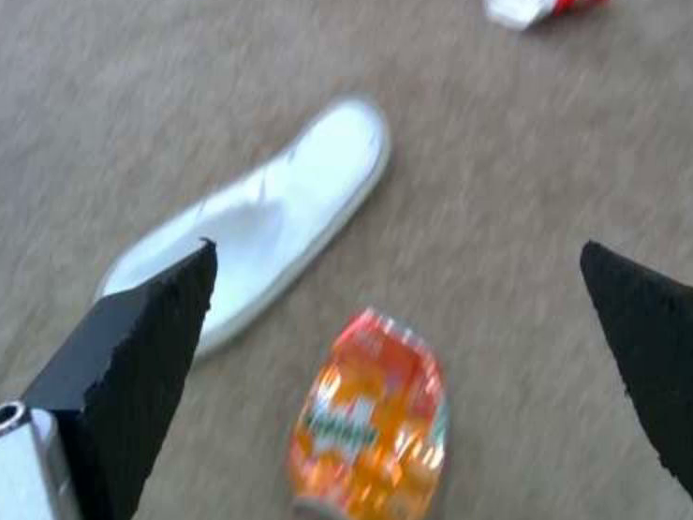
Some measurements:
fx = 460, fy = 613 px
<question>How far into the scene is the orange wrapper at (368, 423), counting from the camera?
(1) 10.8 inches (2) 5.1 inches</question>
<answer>1</answer>
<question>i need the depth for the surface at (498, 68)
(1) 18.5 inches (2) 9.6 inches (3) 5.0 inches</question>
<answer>1</answer>
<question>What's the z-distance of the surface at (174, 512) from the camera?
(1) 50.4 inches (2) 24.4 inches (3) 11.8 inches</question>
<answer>3</answer>
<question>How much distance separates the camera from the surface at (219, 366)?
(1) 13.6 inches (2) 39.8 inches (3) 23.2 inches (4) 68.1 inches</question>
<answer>1</answer>
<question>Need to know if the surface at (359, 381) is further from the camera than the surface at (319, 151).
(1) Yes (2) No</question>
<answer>2</answer>
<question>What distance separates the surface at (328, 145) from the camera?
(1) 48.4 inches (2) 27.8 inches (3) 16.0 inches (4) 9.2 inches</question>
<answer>3</answer>
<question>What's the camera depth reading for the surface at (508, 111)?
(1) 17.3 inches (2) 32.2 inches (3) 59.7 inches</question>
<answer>1</answer>
